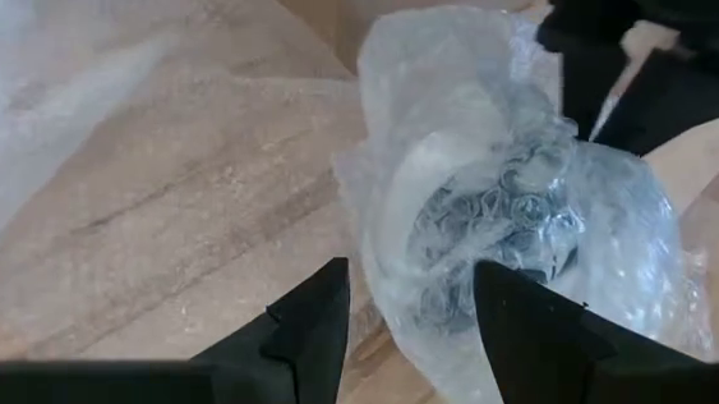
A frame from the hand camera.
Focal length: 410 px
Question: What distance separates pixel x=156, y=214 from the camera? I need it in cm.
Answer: 26.1

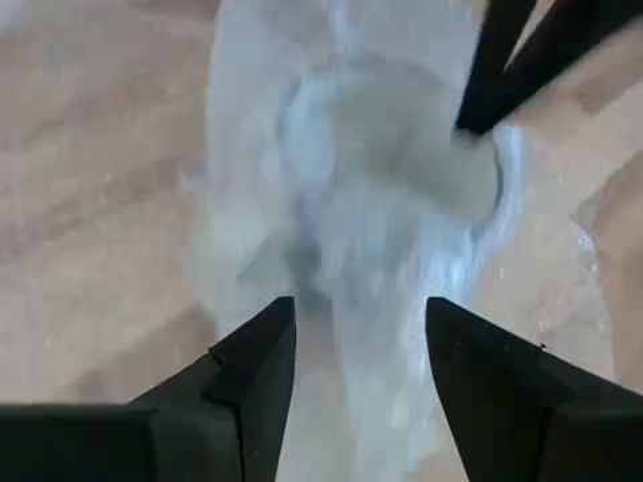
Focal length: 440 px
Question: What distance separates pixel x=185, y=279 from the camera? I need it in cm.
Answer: 22.8

